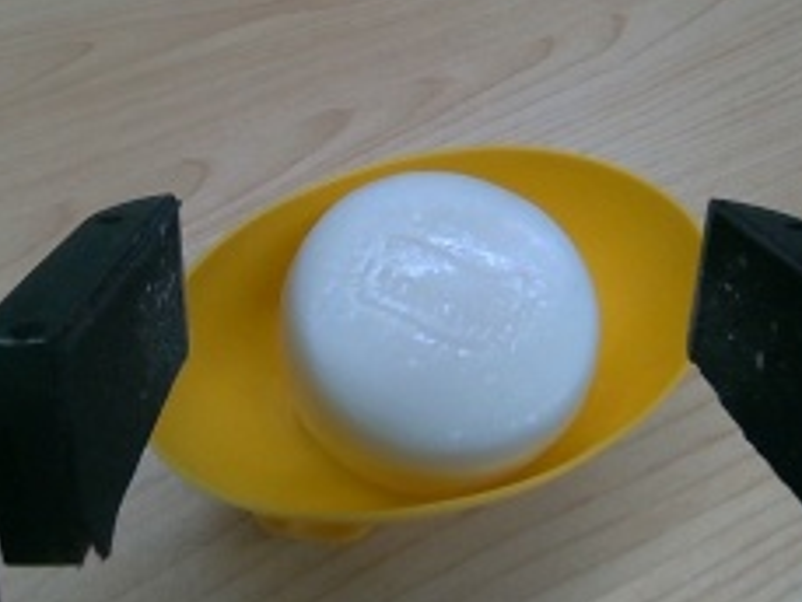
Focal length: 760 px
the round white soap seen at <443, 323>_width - 0.061 metres
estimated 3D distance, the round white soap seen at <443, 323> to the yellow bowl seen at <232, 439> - 0.051 metres
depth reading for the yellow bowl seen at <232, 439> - 0.158 metres
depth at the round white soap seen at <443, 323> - 0.147 metres
